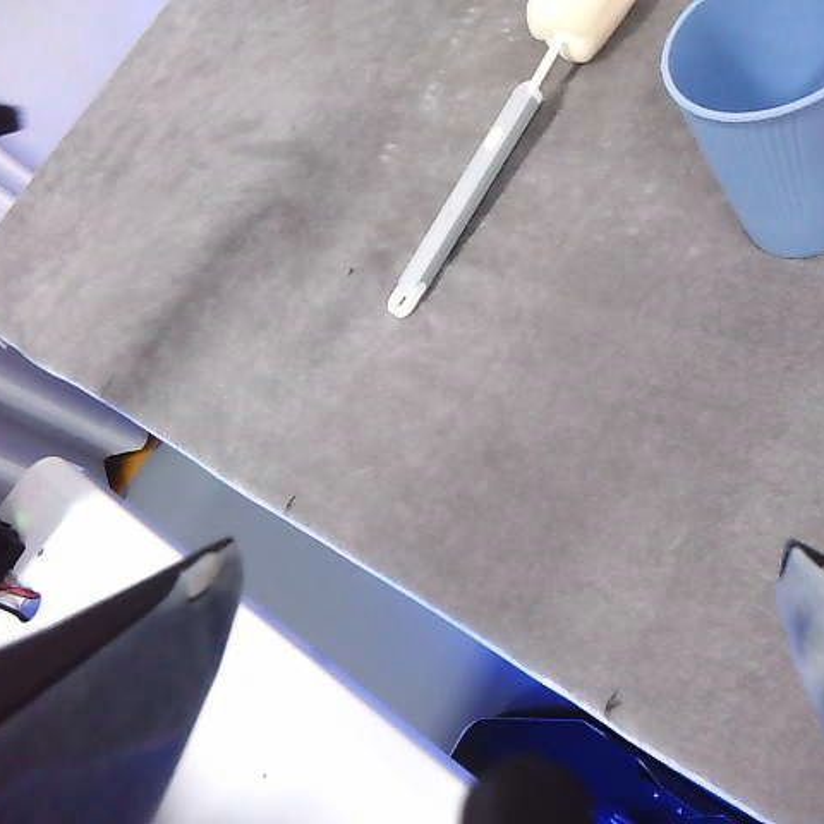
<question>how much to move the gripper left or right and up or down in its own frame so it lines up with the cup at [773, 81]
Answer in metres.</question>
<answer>0.113 right / 0.083 up</answer>
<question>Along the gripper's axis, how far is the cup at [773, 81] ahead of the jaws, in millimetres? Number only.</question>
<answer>253</answer>
